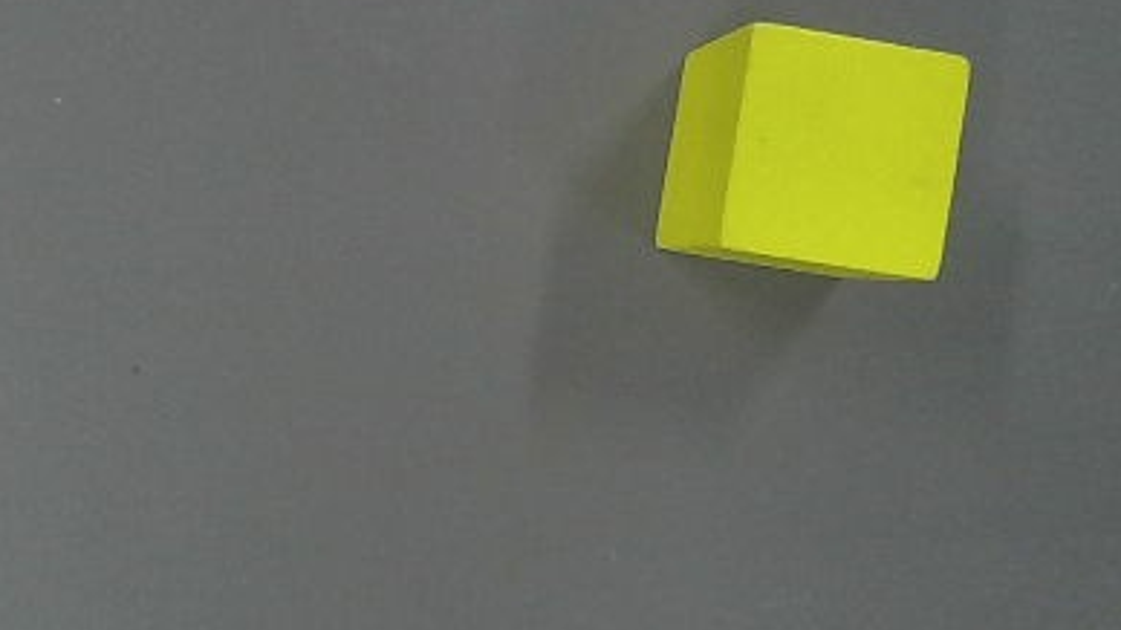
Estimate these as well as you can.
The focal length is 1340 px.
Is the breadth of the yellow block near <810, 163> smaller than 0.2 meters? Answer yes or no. Yes.
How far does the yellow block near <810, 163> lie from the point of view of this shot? Around 0.287 meters.
